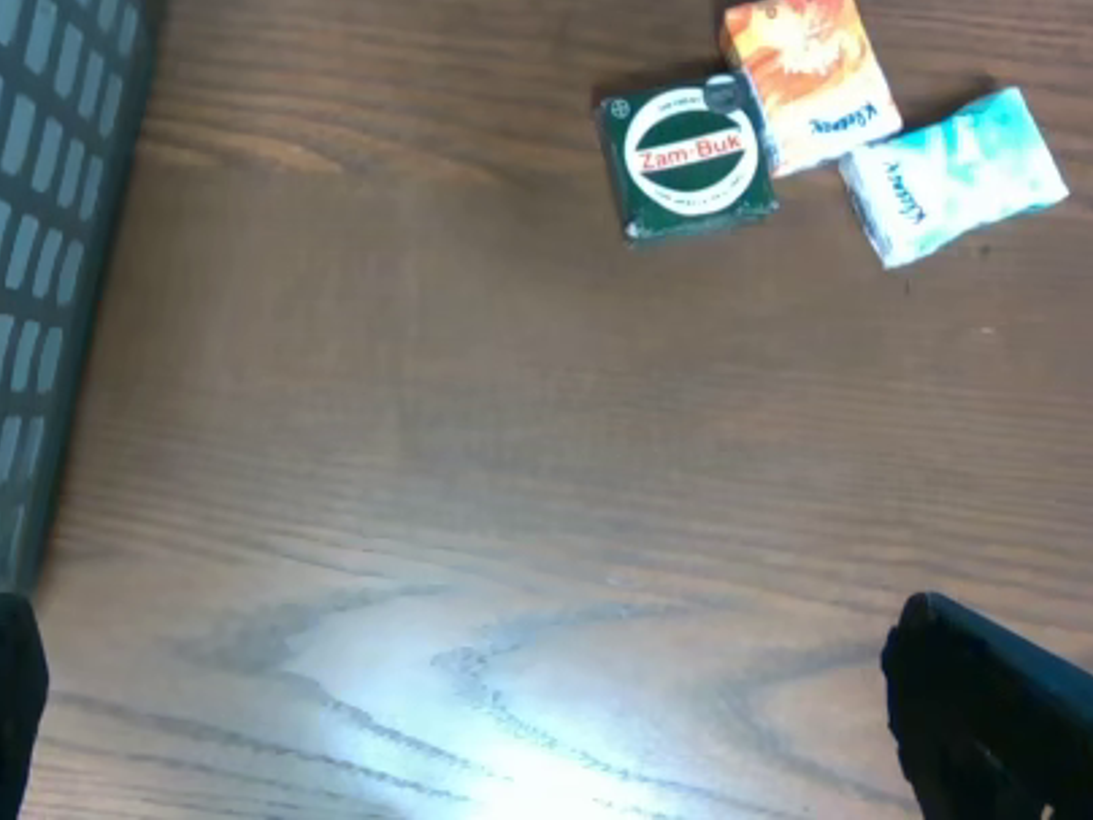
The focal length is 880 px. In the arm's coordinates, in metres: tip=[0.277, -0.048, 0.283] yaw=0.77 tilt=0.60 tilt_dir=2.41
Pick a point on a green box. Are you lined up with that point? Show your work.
Green box: pixel (680, 131)
Going straight down, the gripper lands at: (483, 510)
Gap right in the picture: about 0.083 m
Gap up in the picture: about 0.160 m
Picture right, in the arm's axes = (cos(yaw), sin(yaw)) = (cos(0.77), sin(0.77)) = (0.718, 0.696)
Picture up, in the arm's axes = (-sin(yaw), cos(yaw)) = (-0.696, 0.718)
Move = gap right * picture right + gap up * picture up = 0.083 * (0.718, 0.696) + 0.160 * (-0.696, 0.718) = (-0.052, 0.173) m
Target = tip + move = (0.277, -0.048) + (-0.052, 0.173) = (0.225, 0.125) m
Distance to move = sqrt((-0.052)^2 + 0.173^2) = 0.181 m
Lined up (within 0.02 m)? 0.181 >= 0.02, so no
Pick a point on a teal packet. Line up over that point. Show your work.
Teal packet: pixel (956, 174)
Going straight down, the gripper lands at: (483, 510)
Gap right in the picture: about 0.192 m
Gap up in the picture: about 0.137 m
Picture right, in the arm's axes = (cos(yaw), sin(yaw)) = (cos(0.77), sin(0.77)) = (0.718, 0.696)
Picture up, in the arm's axes = (-sin(yaw), cos(yaw)) = (-0.696, 0.718)
Move = gap right * picture right + gap up * picture up = 0.192 * (0.718, 0.696) + 0.137 * (-0.696, 0.718) = (0.043, 0.232) m
Target = tip + move = (0.277, -0.048) + (0.043, 0.232) = (0.320, 0.184) m
Distance to move = sqrt(0.043^2 + 0.232^2) = 0.236 m
Lined up to begin with (within 0.02 m)? 0.236 >= 0.02, so no
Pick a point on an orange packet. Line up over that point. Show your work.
Orange packet: pixel (794, 39)
Going straight down, the gripper lands at: (483, 510)
Gap right in the picture: about 0.131 m
Gap up in the picture: about 0.199 m
Picture right, in the arm's axes = (cos(yaw), sin(yaw)) = (cos(0.77), sin(0.77)) = (0.718, 0.696)
Picture up, in the arm's axes = (-sin(yaw), cos(yaw)) = (-0.696, 0.718)
Move = gap right * picture right + gap up * picture up = 0.131 * (0.718, 0.696) + 0.199 * (-0.696, 0.718) = (-0.044, 0.234) m
Target = tip + move = (0.277, -0.048) + (-0.044, 0.234) = (0.233, 0.186) m
Distance to move = sqrt((-0.044)^2 + 0.234^2) = 0.238 m
Lined up to begin with (within 0.02 m)? 0.238 >= 0.02, so no
